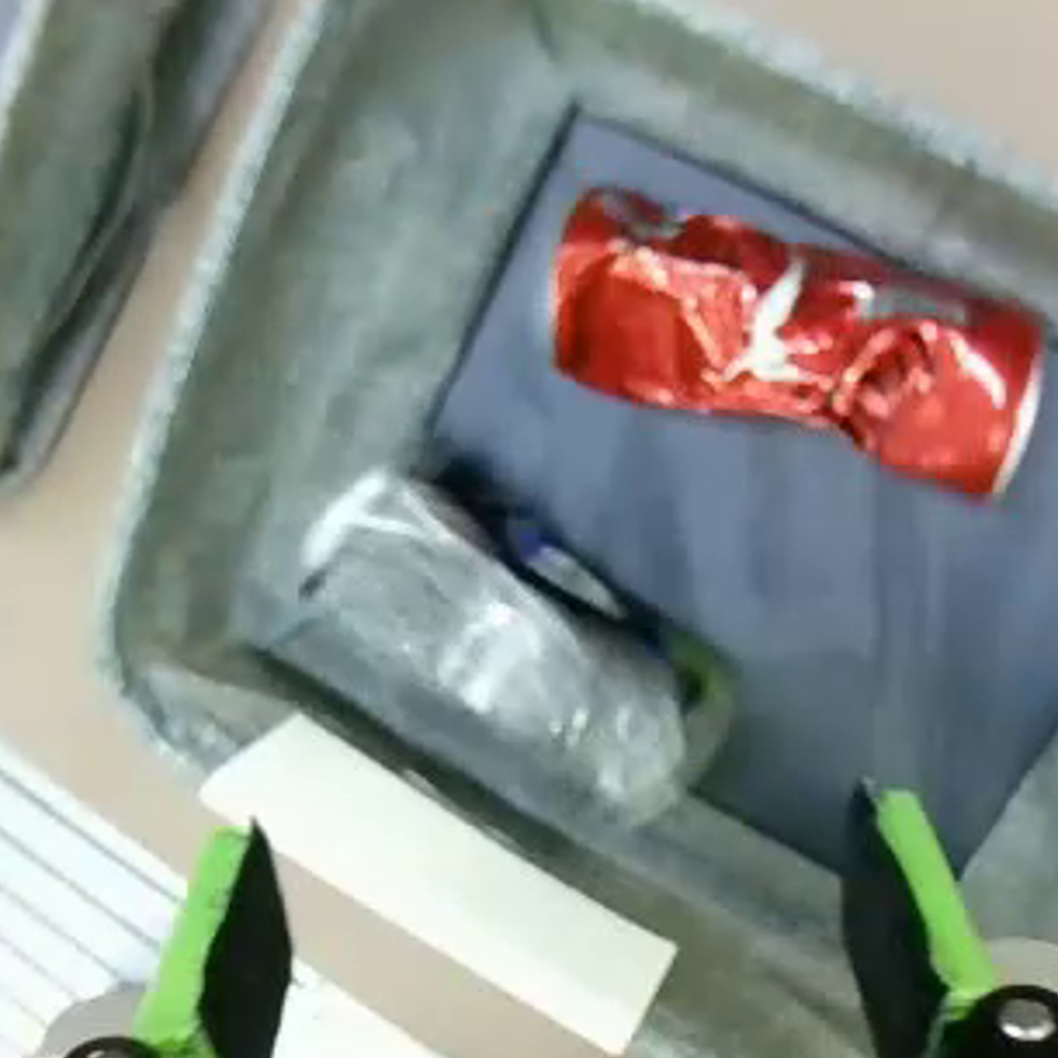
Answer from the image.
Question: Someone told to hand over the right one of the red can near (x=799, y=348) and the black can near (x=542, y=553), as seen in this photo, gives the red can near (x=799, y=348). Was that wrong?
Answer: no

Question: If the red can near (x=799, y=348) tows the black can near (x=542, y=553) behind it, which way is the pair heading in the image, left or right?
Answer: right

